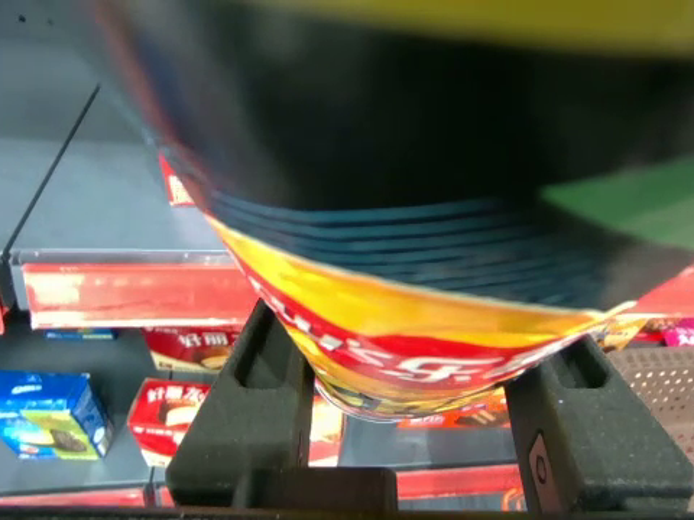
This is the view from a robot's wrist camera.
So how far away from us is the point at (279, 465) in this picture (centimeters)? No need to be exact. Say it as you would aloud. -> seven centimetres
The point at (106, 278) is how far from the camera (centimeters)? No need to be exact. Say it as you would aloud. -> twenty-nine centimetres
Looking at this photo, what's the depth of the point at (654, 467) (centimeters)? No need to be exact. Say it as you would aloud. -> seven centimetres
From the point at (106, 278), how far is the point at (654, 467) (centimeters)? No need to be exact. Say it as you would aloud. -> twenty-nine centimetres
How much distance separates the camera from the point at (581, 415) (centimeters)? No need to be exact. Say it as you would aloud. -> seven centimetres
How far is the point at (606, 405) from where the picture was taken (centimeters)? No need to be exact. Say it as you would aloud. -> eight centimetres
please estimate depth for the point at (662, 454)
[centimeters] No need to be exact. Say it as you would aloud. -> seven centimetres
